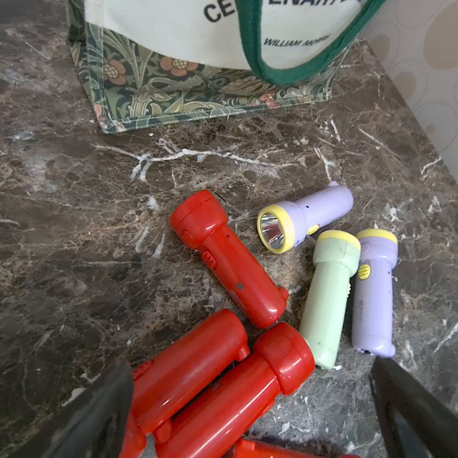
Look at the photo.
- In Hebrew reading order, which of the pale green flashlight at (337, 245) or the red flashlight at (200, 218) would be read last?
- The red flashlight
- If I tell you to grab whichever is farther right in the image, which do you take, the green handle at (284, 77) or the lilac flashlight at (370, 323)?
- The lilac flashlight
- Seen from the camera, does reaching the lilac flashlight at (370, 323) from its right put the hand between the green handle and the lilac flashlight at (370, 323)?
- No
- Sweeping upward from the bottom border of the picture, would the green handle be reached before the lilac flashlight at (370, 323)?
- No
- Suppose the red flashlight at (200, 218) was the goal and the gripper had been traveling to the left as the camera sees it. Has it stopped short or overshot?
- Stopped short
